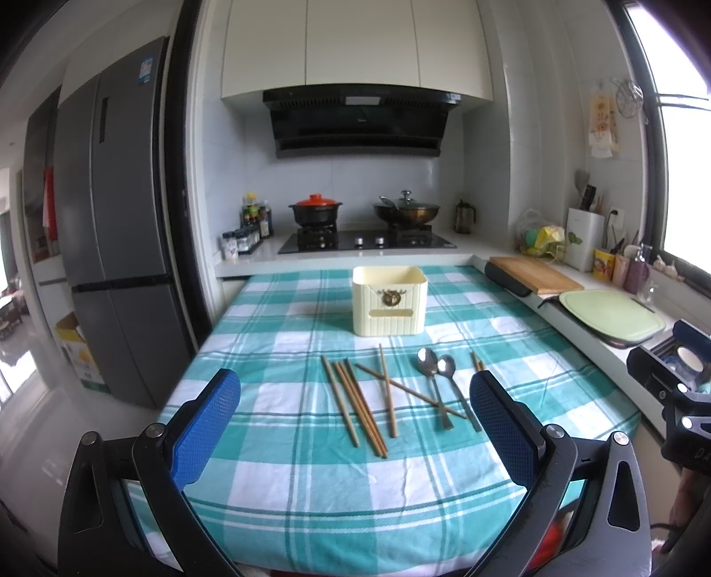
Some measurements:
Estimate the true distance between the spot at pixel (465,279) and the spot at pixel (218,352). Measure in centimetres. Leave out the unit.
82.1

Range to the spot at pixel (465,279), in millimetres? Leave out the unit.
931

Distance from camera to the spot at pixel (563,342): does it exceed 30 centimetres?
Yes

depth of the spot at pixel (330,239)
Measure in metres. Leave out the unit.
1.217

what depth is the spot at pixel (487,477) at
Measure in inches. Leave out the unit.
10.4

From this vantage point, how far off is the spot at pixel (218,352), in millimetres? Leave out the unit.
553

